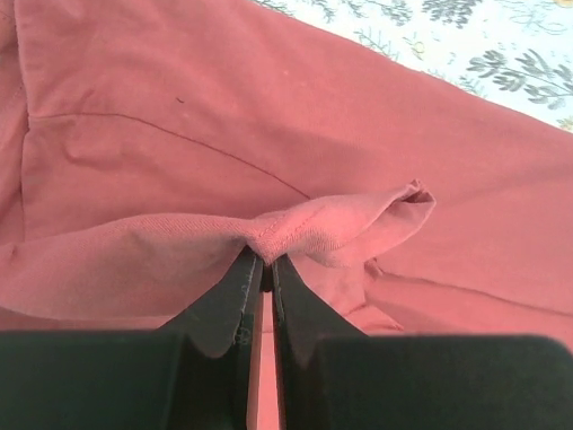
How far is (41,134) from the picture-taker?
0.742 ft

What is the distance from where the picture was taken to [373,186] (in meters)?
0.284

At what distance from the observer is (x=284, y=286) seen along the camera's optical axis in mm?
105

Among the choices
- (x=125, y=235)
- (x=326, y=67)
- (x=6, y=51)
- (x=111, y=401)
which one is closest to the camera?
(x=111, y=401)

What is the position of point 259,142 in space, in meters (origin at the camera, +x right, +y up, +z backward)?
(-0.016, 0.043, -0.262)

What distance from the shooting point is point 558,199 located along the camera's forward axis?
32.8 centimetres

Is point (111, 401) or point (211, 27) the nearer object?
point (111, 401)

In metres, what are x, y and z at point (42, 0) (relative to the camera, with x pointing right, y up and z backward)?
(-0.112, 0.098, -0.194)

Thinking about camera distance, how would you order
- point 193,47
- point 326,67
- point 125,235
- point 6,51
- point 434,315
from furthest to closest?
point 434,315
point 326,67
point 193,47
point 6,51
point 125,235

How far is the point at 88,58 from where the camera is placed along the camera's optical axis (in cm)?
23.1

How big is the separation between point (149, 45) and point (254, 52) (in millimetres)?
60

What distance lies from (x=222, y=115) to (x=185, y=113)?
2.1 cm

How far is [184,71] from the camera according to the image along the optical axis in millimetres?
247

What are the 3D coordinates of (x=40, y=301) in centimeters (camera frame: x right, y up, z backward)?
(-9.4, -3.3, -16.4)

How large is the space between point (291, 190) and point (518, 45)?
19.6cm

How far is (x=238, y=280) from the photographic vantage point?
0.108 meters

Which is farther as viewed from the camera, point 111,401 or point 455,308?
point 455,308

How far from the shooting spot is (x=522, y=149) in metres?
0.316

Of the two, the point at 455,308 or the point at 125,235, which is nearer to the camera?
the point at 125,235

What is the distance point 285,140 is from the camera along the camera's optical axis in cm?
26.6

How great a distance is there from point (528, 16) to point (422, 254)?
18.6 cm

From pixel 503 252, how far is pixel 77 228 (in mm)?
277

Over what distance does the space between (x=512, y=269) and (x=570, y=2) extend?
0.198 metres
